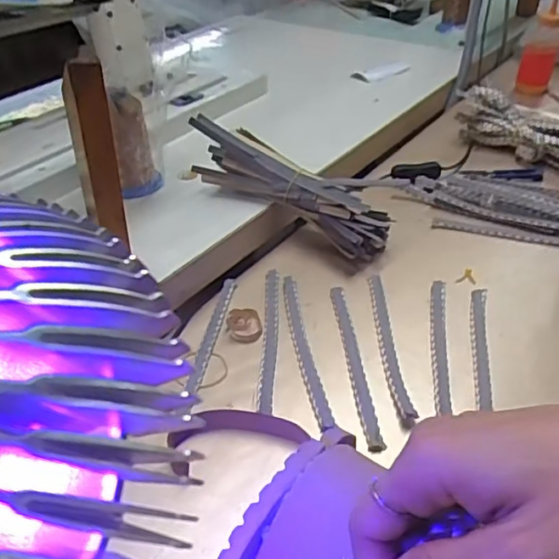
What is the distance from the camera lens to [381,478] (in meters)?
0.223

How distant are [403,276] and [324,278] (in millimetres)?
80

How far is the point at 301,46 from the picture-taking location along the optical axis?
1.194m

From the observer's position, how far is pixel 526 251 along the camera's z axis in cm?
63.2

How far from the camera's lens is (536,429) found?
21.3 centimetres

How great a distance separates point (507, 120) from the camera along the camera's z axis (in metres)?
0.808

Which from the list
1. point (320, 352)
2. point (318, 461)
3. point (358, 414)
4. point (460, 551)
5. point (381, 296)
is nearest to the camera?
point (460, 551)

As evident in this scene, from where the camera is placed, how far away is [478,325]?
0.535 m

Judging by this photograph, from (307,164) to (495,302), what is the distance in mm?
817

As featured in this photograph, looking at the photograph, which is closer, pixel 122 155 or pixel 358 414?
pixel 358 414

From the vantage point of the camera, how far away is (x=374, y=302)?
1.848 feet

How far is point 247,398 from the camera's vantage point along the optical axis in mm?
471

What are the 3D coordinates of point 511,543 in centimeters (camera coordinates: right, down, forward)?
(7.7, 8.8, 18.9)

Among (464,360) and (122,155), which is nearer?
(464,360)

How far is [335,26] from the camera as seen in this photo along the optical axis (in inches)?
48.44

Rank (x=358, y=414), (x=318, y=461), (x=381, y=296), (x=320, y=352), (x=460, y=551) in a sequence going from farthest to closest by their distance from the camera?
1. (x=381, y=296)
2. (x=320, y=352)
3. (x=358, y=414)
4. (x=318, y=461)
5. (x=460, y=551)

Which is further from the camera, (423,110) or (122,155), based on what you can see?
(423,110)

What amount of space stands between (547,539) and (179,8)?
1287 mm

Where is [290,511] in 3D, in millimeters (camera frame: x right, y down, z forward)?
(5, 111, 271)

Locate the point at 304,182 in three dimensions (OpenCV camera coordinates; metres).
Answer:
(0.026, -0.100, 0.625)

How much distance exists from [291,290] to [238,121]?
1.618 ft

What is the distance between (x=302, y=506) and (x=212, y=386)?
0.738ft

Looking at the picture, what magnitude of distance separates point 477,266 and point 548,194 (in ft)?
0.557
